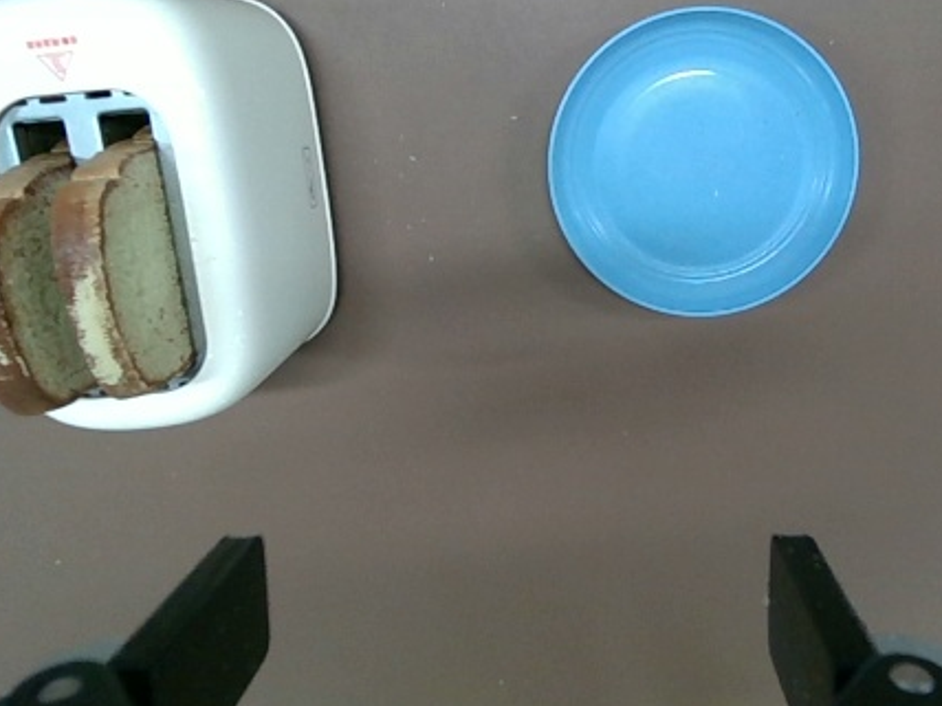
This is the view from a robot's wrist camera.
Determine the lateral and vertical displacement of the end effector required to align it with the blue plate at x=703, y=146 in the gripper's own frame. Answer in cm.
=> 9.4 cm right, 8.3 cm up
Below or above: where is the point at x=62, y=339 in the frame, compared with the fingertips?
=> above
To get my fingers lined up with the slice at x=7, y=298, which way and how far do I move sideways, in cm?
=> 22.5 cm left
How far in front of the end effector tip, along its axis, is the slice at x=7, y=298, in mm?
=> 188 mm
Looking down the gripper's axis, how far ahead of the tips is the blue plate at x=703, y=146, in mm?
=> 407 mm
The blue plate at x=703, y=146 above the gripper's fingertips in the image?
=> yes
